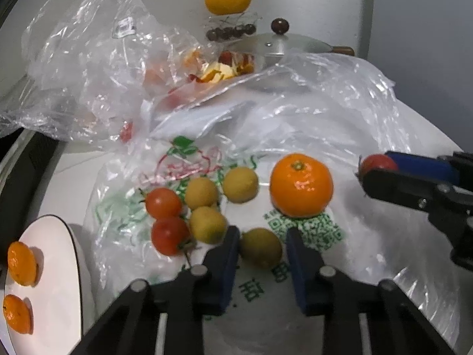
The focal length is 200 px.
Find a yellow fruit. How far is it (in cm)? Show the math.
Location: (261, 248)
Edges: (261, 227), (261, 268)
Apparent size = 268 - 227 = 41 px
Physical size ≈ 2.4 cm
Depth = focal length × physical size / apparent size = 200 × 2.4 / 41 = 11.7 cm
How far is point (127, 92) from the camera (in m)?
0.178
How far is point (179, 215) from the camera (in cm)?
14.9
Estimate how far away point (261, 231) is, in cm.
11.7
